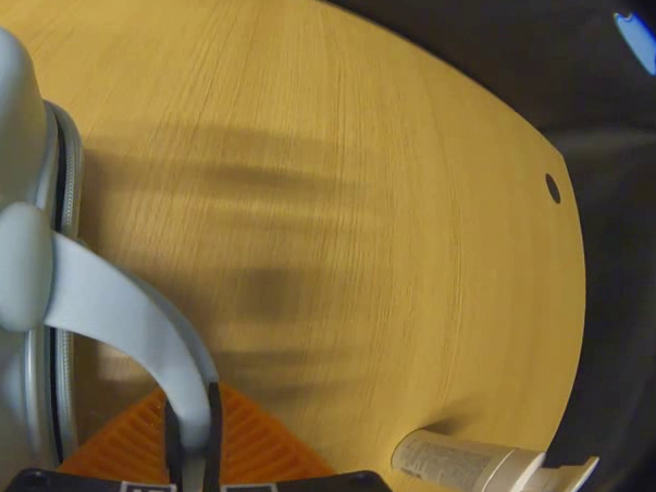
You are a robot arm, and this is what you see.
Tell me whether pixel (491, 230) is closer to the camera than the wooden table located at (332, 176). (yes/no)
no
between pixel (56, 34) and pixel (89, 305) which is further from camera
pixel (56, 34)
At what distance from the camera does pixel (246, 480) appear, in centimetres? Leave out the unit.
7.5
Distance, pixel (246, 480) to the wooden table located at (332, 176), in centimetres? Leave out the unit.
22.1
